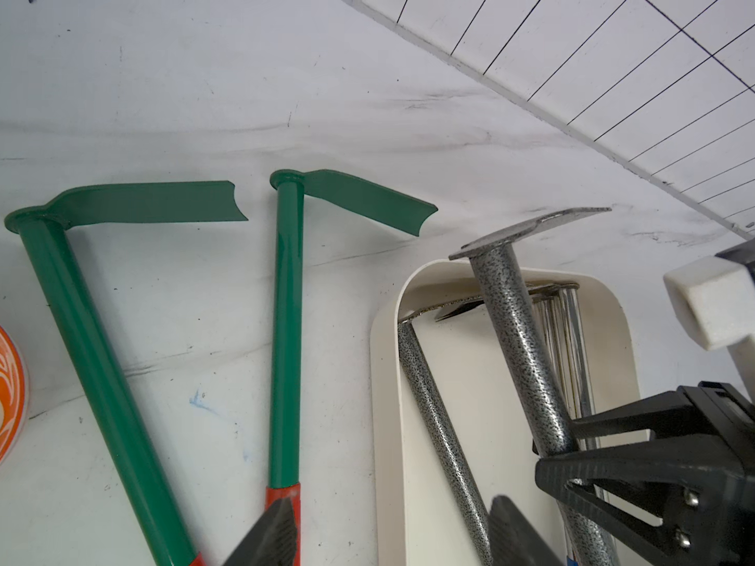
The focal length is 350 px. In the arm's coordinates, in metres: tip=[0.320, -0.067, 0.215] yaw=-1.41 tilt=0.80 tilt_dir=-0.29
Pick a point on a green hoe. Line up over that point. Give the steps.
Green hoe: pixel (286, 334)
Spot straight below the gripper: (275, 444)
Gap right in the picture ≈ 0.003 m
Gap up in the picture ≈ 0.074 m
Picture right, in the arm's axes = (cos(yaw), sin(yaw)) = (cos(-1.41), sin(-1.41)) = (0.160, -0.987)
Picture up, in the arm's axes = (-sin(yaw), cos(yaw)) = (0.987, 0.160)
Move = gap right × picture right + gap up × picture up = 0.003 × (0.160, -0.987) + 0.074 × (0.987, 0.160) = (0.074, 0.009) m
Goal = tip + move = (0.320, -0.067) + (0.074, 0.009) = (0.394, -0.058) m
Length of the move = √(0.074² + 0.009²) = 0.075 m
Already lined up (within 0.02 m)? 0.075 ≥ 0.02, so no
